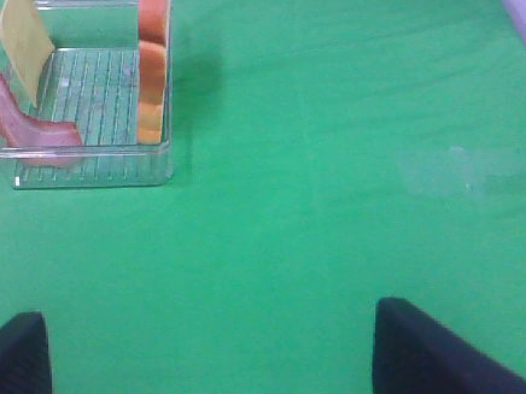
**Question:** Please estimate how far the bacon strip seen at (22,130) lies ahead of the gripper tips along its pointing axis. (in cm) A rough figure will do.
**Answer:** ~37 cm

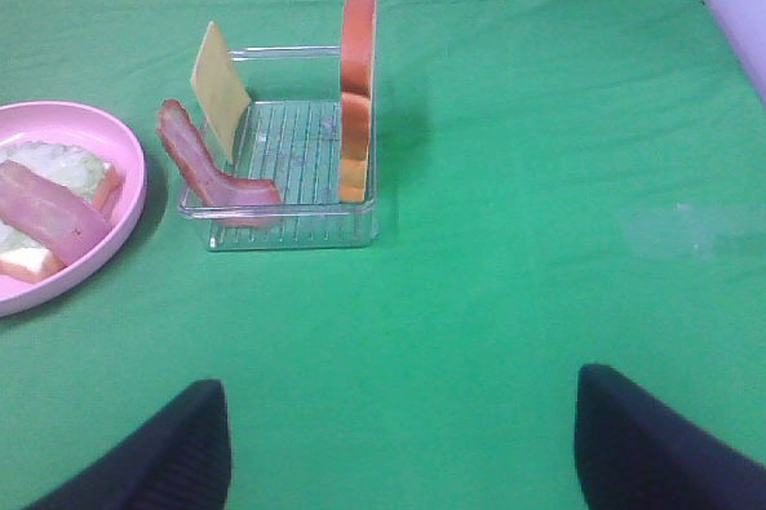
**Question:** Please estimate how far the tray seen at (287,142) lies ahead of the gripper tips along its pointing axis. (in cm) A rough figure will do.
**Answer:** ~44 cm

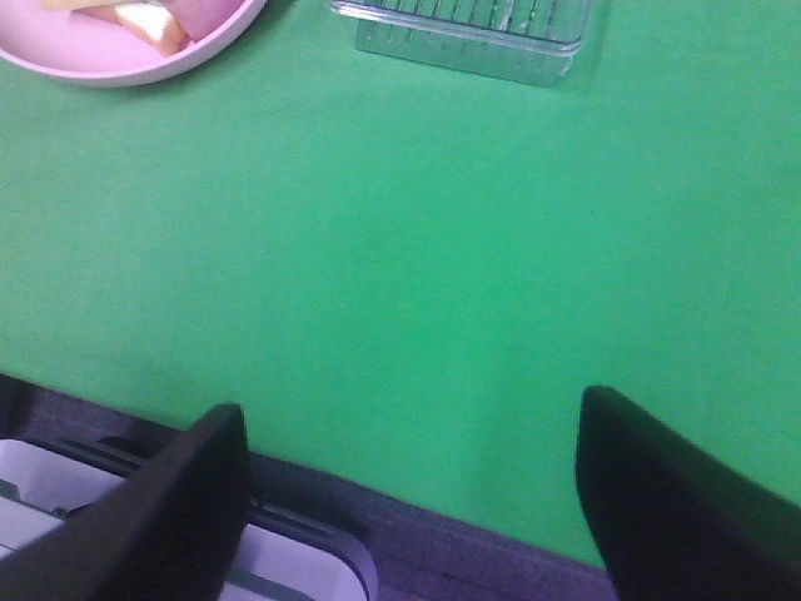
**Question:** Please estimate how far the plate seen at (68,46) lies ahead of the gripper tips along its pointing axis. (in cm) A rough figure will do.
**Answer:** ~29 cm

